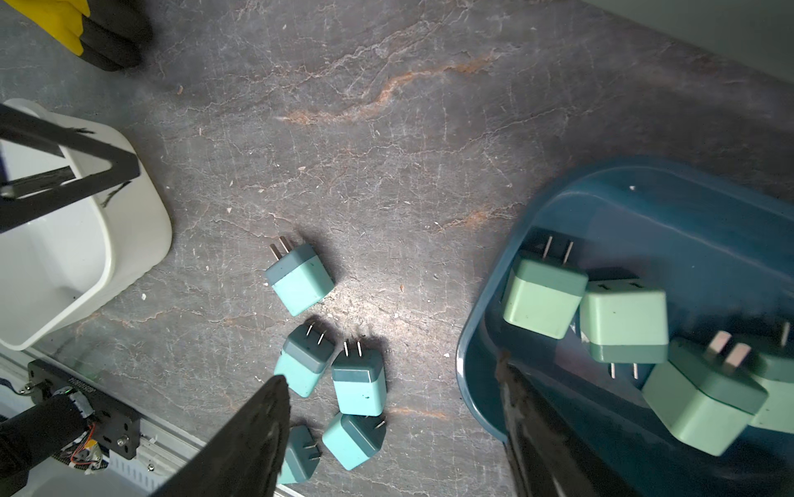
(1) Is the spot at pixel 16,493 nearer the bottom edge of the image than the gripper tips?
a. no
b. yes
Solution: b
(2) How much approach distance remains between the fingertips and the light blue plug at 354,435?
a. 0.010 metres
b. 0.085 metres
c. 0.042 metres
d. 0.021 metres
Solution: b
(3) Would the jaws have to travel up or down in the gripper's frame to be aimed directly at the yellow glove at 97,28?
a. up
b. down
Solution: a
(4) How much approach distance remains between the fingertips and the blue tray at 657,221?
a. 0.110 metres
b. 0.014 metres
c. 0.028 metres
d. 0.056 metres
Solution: a
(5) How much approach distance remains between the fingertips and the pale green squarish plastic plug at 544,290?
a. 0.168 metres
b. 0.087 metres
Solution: b
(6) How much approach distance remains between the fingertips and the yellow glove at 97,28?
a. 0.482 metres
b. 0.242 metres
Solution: b
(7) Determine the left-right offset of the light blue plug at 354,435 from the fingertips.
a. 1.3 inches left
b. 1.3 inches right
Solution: a
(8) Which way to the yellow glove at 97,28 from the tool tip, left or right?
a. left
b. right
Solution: a
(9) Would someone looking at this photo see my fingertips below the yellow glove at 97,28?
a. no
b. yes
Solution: b
